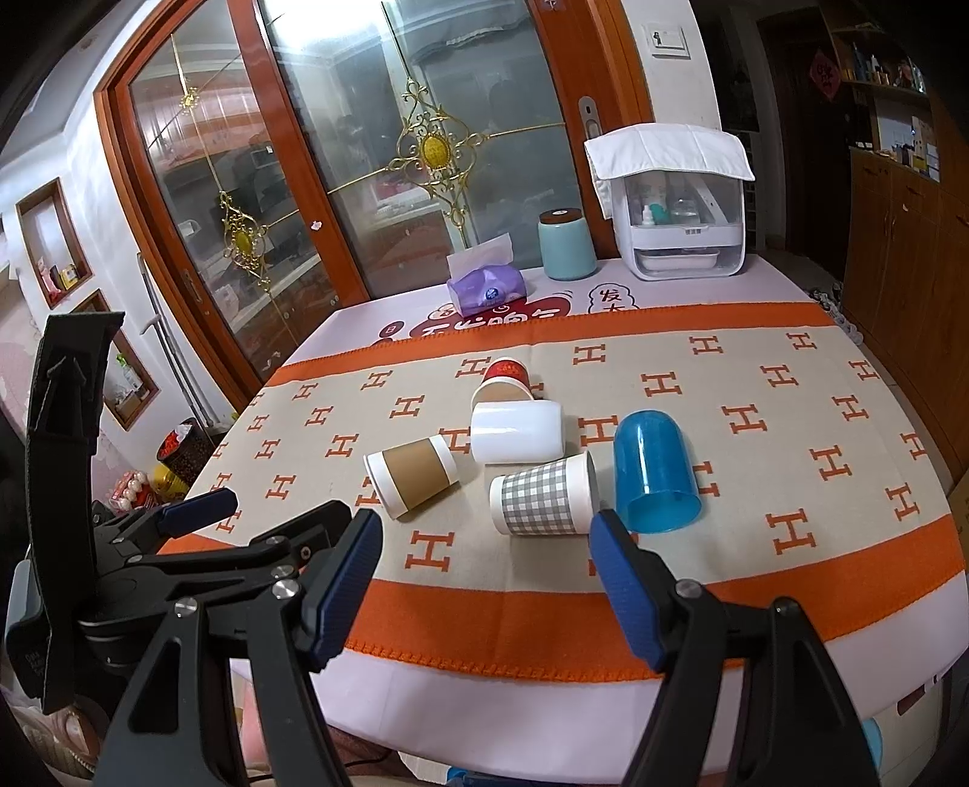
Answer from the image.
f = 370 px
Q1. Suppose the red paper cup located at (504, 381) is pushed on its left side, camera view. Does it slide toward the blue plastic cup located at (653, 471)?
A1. yes

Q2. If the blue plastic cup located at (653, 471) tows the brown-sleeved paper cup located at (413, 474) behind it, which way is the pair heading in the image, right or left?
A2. right

